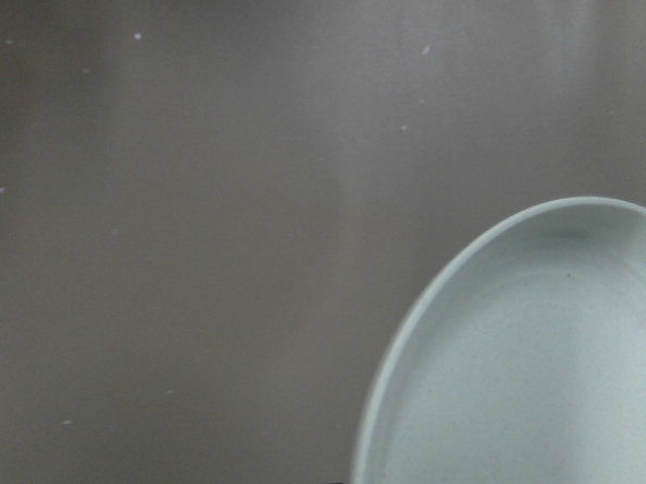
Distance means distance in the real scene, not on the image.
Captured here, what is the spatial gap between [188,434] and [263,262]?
0.11m

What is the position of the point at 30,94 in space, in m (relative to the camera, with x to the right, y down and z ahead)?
(-0.156, -0.079, 0.268)

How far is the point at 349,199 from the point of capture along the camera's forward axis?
0.34 meters

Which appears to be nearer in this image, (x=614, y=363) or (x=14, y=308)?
(x=614, y=363)

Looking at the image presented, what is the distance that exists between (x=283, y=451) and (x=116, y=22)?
0.28m

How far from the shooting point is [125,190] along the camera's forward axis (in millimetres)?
286

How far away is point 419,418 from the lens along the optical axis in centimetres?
17.5

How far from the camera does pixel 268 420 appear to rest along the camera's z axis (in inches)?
12.46

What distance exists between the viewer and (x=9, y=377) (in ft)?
0.86

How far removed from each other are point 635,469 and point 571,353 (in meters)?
0.05

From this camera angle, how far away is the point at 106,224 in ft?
0.93

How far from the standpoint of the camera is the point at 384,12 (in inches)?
13.98

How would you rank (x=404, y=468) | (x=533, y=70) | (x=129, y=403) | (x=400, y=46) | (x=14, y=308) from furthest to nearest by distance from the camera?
1. (x=533, y=70)
2. (x=400, y=46)
3. (x=129, y=403)
4. (x=14, y=308)
5. (x=404, y=468)

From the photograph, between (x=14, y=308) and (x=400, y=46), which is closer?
(x=14, y=308)

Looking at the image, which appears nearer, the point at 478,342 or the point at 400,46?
the point at 478,342

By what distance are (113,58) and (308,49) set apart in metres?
0.12

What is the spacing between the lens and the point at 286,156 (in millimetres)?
325

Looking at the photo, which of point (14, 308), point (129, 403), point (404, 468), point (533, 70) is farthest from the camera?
point (533, 70)

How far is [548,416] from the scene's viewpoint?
0.628 feet

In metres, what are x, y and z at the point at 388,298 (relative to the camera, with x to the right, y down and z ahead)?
(0.045, 0.039, 0.353)

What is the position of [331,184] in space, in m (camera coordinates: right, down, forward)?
(0.006, -0.038, 0.337)

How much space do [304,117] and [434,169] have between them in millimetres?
104

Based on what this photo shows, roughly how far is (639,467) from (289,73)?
10.87 inches
